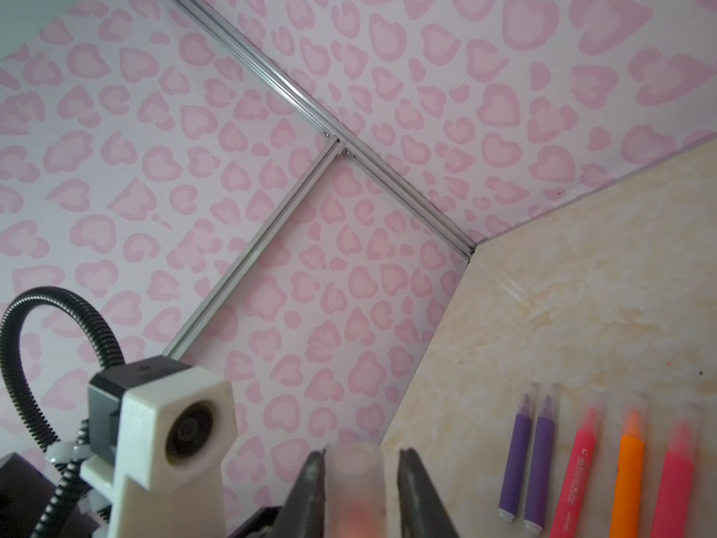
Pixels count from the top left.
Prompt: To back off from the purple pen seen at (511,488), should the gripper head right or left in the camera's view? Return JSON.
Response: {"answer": "left"}

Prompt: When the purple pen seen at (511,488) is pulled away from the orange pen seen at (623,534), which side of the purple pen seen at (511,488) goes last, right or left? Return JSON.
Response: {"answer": "right"}

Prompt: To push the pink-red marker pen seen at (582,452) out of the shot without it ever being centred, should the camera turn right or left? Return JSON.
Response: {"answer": "left"}

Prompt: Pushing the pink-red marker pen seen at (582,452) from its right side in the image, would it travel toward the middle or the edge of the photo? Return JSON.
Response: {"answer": "the middle"}

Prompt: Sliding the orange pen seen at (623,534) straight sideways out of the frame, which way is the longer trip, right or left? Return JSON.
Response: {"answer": "left"}

